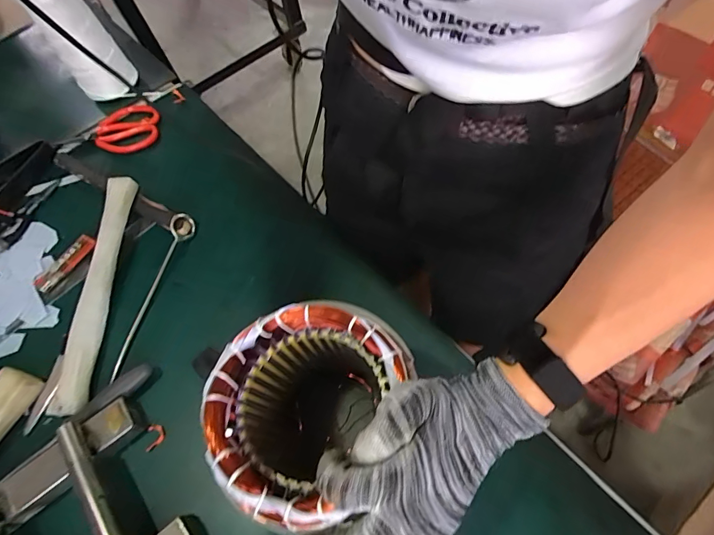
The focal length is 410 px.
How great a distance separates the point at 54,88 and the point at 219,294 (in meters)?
0.662

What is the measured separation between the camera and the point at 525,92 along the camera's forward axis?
0.931ft

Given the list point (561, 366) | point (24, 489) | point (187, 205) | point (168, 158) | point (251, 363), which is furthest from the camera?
point (168, 158)

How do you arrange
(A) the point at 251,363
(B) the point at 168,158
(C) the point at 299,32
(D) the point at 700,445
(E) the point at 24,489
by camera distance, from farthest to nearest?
1. (C) the point at 299,32
2. (D) the point at 700,445
3. (B) the point at 168,158
4. (E) the point at 24,489
5. (A) the point at 251,363

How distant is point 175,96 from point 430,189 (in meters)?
0.510

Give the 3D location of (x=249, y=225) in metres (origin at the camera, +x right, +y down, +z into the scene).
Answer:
(-0.142, -0.057, 0.548)

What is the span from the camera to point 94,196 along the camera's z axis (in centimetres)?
58.0

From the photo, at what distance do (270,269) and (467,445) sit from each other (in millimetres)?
340

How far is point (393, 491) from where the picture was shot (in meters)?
0.225

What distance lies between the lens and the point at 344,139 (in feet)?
1.418

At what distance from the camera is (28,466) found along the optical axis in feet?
1.350

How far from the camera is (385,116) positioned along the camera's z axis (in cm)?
36.4

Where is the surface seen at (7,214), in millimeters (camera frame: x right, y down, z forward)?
(-480, -73, 578)

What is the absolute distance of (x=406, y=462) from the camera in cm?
23.3

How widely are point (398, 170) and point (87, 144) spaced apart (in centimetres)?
52.3

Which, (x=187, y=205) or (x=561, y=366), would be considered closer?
(x=561, y=366)

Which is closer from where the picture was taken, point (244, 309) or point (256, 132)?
point (244, 309)

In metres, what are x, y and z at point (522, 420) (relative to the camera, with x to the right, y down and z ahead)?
(0.106, 0.098, 0.257)

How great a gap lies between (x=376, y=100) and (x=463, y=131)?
0.282 feet

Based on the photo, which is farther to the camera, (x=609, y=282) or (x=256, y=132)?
(x=256, y=132)

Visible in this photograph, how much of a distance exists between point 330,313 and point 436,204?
0.169 m

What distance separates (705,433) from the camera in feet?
3.266

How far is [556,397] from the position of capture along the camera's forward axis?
0.847ft
